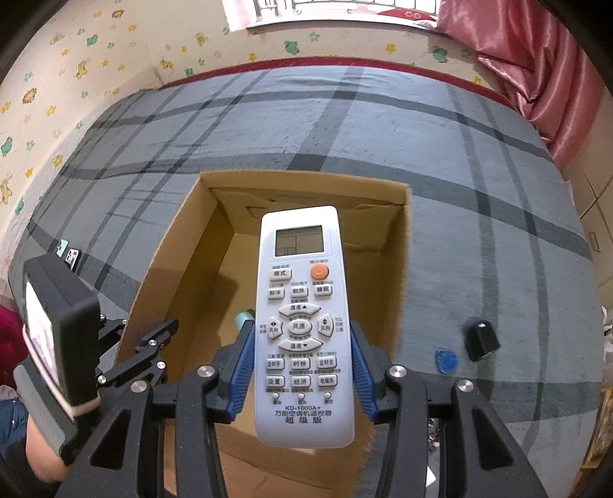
<question>Of pixel [306, 265] and pixel [376, 240], which sits deeper in the scene?</question>
<answer>pixel [376, 240]</answer>
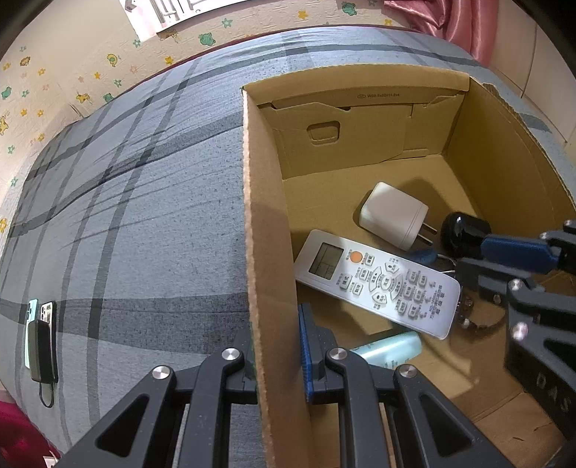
<question>Of pixel [282, 106] and pixel [140, 207], which sits deeper in the scene?</question>
<answer>pixel [140, 207]</answer>
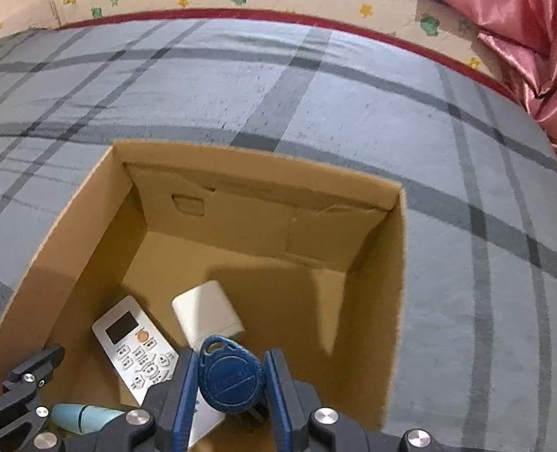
<question>Of pixel [86, 319] and pixel [224, 357], which sits deeper in the scene?</question>
<answer>pixel [86, 319]</answer>
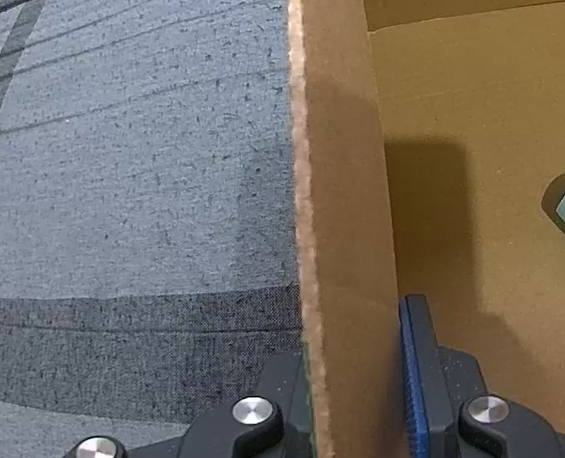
<question>Of pixel [76, 63] and pixel [503, 200], which sits deeper in the scene?</question>
<answer>pixel [76, 63]</answer>
